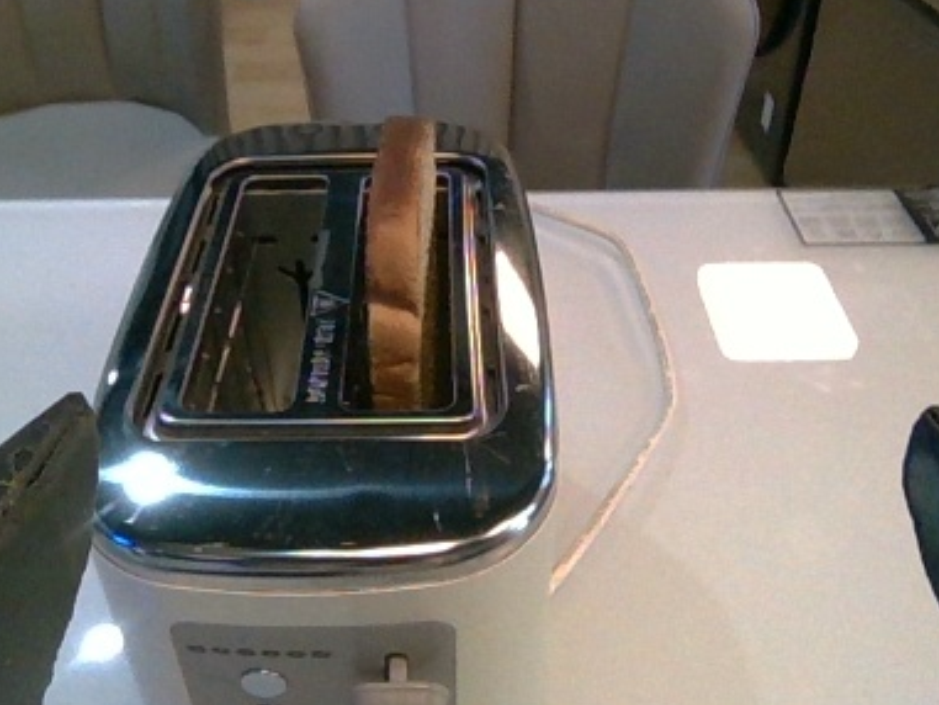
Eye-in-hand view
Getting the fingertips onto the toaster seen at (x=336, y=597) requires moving 32 mm to the left, 160 mm down and 108 mm forward.
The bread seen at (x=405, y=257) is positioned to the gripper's left.
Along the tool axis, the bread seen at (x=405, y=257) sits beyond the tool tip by 204 mm.
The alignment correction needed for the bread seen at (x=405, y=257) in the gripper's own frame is 13 mm to the left and 108 mm down.
